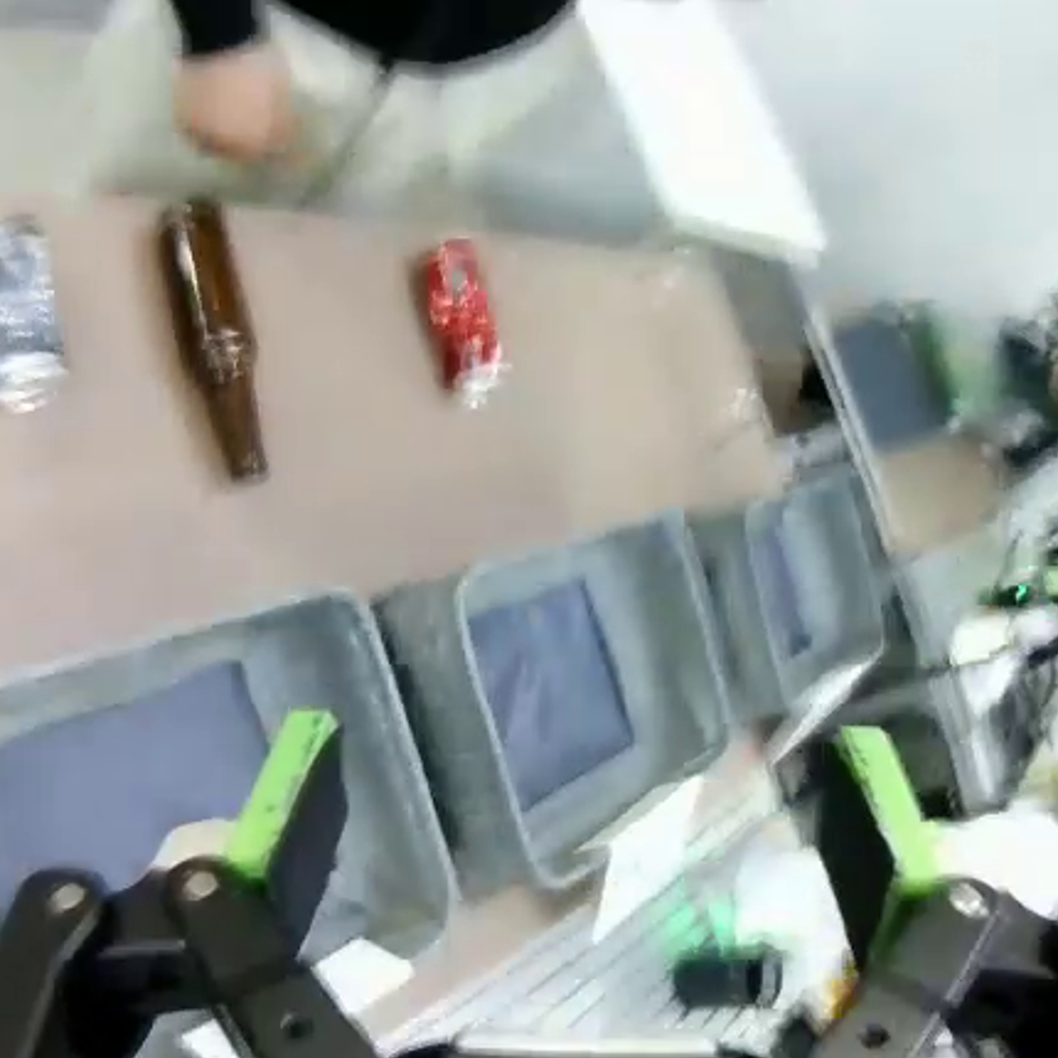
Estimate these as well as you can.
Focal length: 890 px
Operator: Compared to 0.03 m, is the red can wider?
Robot: Yes.
Operator: What's the real length of the red can, longest dimension? Answer in a sentence.
Robot: I'd guess 0.143 m.
